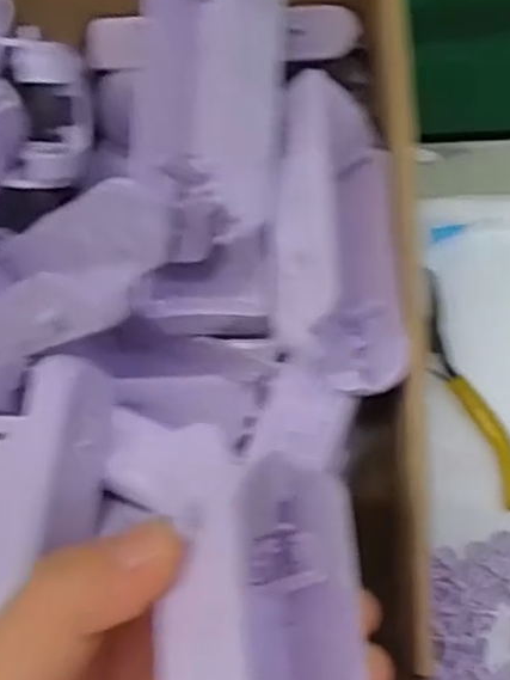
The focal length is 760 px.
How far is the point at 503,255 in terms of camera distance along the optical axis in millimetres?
352

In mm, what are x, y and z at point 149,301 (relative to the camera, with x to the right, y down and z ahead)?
(-35, -11, 274)

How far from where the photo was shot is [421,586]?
231 mm

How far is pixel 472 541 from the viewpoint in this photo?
1.026ft

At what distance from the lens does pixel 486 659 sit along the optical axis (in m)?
0.294

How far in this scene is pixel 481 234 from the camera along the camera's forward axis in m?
0.356

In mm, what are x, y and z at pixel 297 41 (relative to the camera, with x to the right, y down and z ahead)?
(18, -111, 319)

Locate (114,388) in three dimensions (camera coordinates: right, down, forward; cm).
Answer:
(-4.8, 1.8, 26.7)

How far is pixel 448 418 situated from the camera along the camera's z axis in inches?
13.09

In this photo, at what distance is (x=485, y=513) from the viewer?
0.317 meters

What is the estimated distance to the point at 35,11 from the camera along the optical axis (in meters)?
0.341

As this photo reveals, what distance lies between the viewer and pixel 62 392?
246mm
